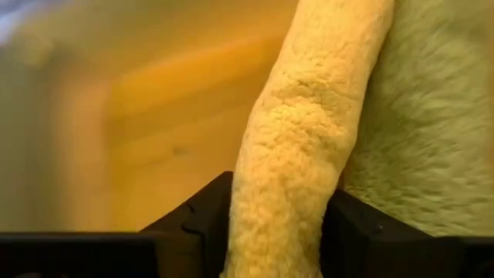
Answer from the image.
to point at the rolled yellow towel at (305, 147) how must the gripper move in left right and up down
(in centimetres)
Right 0.7 centimetres, up 2.8 centimetres.
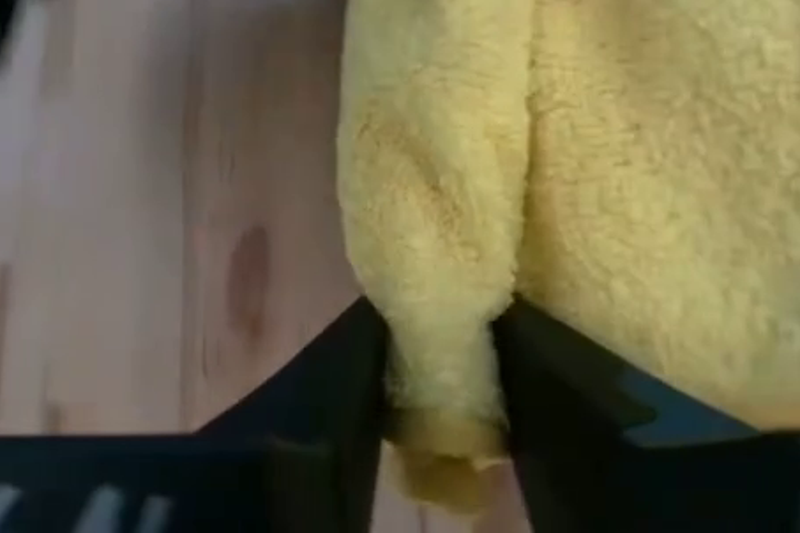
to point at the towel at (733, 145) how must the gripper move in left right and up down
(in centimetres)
Right 4.3 centimetres, up 3.5 centimetres.
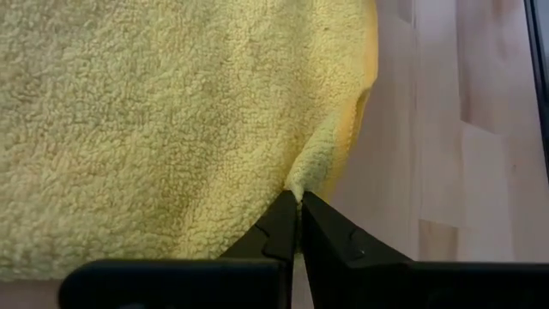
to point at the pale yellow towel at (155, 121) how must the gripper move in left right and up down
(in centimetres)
Left 5.4 centimetres, up 3.3 centimetres.
